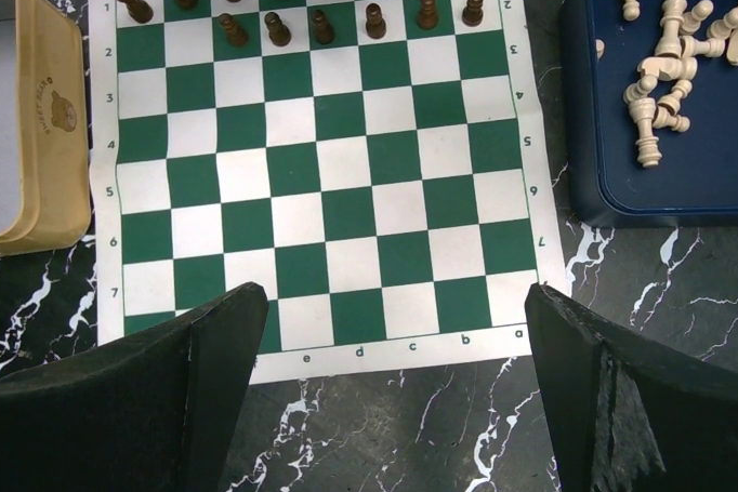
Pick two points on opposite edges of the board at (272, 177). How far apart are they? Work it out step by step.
Physical size ≈ 33.6 cm
Opposite edges: (91, 179), (549, 176)
Apparent size = √((549 - 91)² + (179 - 176)²) = 458 px
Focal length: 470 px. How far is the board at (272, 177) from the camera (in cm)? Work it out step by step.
Depth = focal length · physical size / apparent size = 470 · 33.6 / 458 = 34.5 cm
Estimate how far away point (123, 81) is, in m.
0.353
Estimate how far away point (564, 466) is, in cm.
11.3
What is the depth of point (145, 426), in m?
0.083
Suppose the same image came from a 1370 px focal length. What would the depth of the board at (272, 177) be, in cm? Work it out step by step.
Depth = focal length · physical size / apparent size = 1370 · 33.6 / 458 = 100.5 cm
